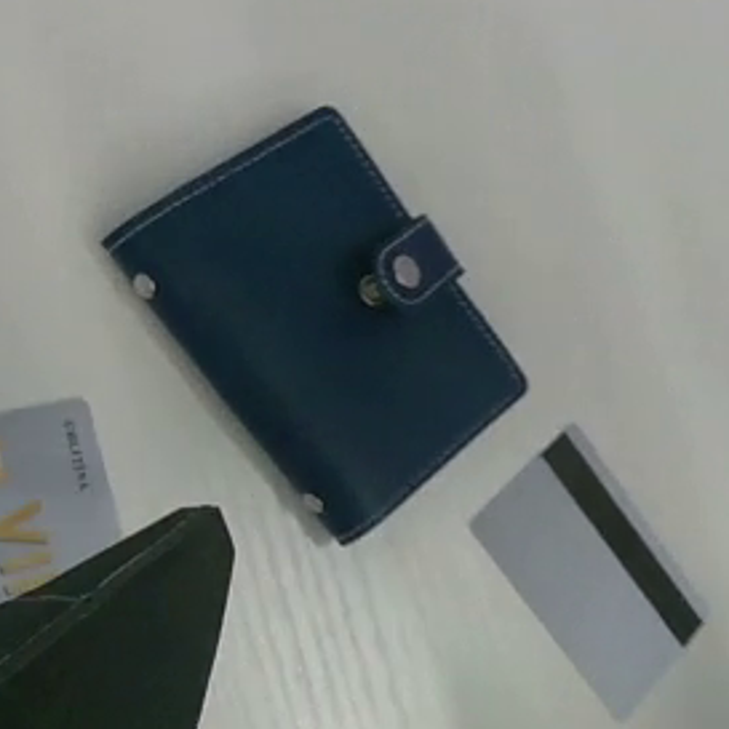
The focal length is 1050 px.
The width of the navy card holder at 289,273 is 10.3 cm.
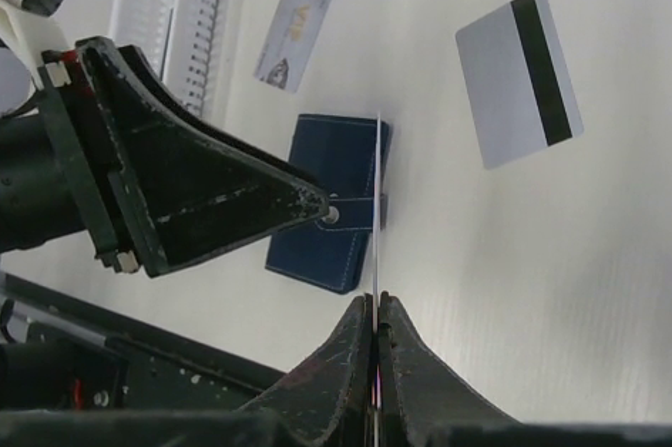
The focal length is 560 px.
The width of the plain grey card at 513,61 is 5.4 cm.
